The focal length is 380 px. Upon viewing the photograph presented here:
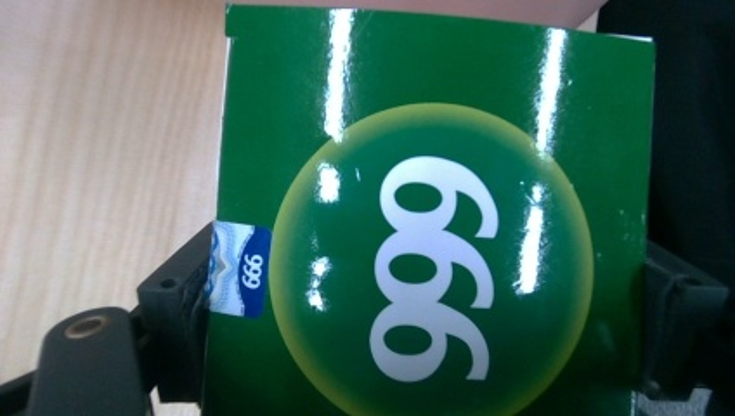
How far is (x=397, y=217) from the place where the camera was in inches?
2.76

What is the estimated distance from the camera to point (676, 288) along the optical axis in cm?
6.4

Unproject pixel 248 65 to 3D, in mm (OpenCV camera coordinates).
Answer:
(-22, -27, 71)

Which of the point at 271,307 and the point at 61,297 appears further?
the point at 61,297

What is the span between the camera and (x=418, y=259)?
7.0 cm

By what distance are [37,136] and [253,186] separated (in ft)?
0.557

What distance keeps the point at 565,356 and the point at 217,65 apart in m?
0.179

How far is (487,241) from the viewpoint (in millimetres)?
70

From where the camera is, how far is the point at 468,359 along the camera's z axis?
7.0 centimetres

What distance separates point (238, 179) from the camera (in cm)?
7.1

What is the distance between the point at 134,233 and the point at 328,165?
143 millimetres

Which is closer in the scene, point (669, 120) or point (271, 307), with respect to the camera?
point (271, 307)

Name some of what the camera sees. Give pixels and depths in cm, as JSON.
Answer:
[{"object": "green box", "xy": [434, 226], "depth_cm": 7.0}]

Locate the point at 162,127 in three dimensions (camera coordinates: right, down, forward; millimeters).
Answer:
(-95, -37, 175)

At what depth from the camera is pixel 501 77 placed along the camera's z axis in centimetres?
7.0

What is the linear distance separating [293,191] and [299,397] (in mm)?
39

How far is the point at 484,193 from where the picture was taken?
7.0cm
